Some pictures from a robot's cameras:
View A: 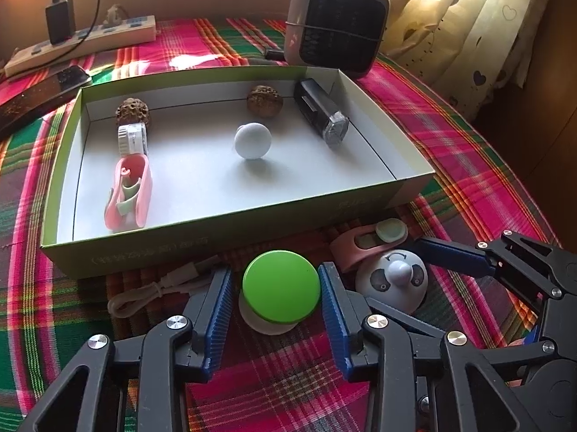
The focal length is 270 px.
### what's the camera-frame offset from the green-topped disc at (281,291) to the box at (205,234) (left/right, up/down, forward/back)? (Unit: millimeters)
Left: 34 mm; up: 21 mm; forward: 16 mm.

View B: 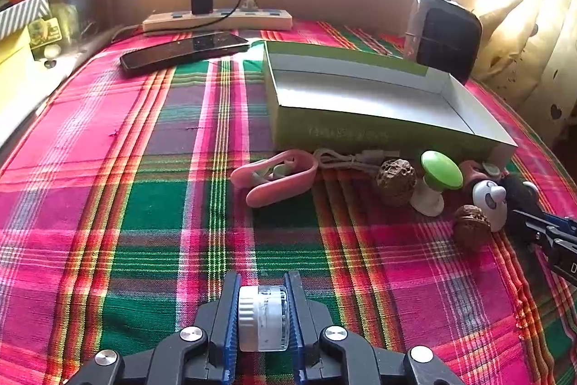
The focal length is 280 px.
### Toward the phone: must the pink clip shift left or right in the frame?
Left.

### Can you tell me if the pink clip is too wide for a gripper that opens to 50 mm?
No.

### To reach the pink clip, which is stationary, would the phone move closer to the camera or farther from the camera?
Closer.

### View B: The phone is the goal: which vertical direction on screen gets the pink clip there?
Up.

